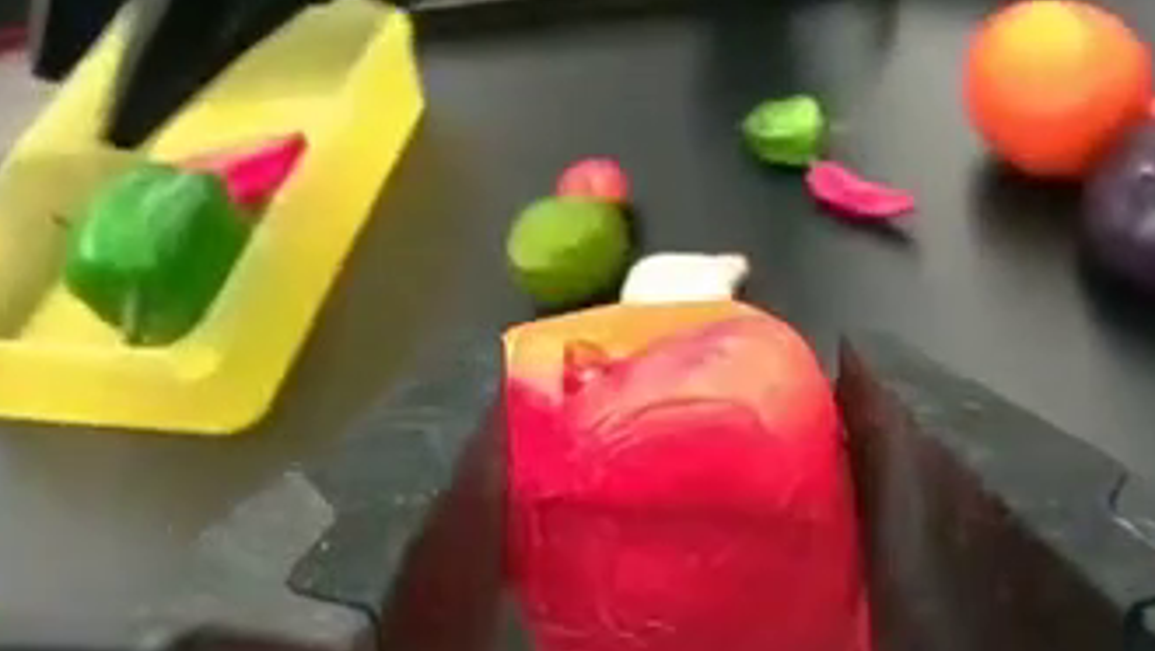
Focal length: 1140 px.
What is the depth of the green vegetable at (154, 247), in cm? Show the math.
Actual size: about 7.9 cm
Endpoints: (108, 322), (201, 173)
Size in pixels = sqrt((201 - 108)^2 + (322 - 173)^2) = 176 px
Distance = focal length * actual size / size in pixels = 1140 * 7.9 / 176 = 51.2 cm
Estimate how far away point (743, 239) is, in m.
0.504
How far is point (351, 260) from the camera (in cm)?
55.8
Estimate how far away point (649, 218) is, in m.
0.529
